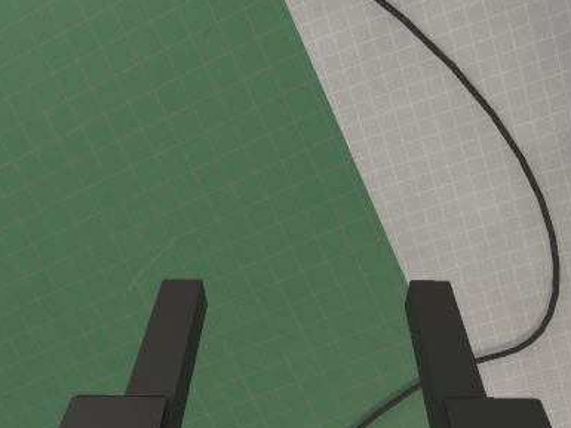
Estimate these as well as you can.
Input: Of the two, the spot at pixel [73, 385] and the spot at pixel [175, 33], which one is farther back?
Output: the spot at pixel [73, 385]
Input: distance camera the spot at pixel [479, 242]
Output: 22 centimeters
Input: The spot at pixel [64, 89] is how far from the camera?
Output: 23 centimeters
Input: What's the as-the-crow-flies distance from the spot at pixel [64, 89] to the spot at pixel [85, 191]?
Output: 5 centimeters
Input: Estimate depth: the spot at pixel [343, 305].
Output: 24 centimeters
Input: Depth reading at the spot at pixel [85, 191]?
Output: 24 centimeters
